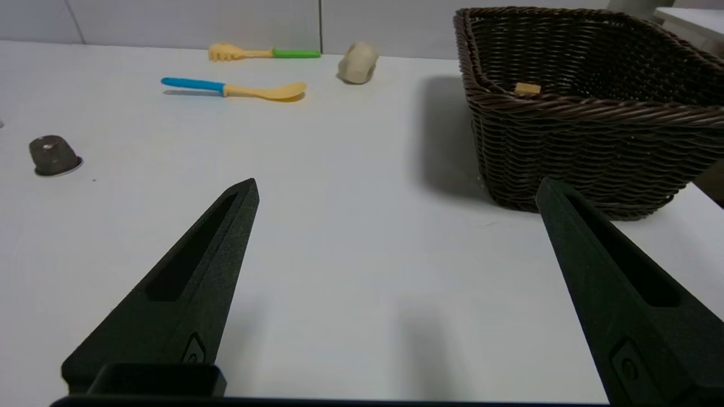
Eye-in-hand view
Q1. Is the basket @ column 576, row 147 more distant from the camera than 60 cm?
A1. No

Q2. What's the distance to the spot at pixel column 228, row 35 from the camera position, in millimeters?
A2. 579 mm

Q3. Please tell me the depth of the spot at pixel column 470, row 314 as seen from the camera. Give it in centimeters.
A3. 22.9 cm

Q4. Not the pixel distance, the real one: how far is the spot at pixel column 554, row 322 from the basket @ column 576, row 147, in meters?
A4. 0.118 m

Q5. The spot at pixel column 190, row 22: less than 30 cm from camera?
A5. No

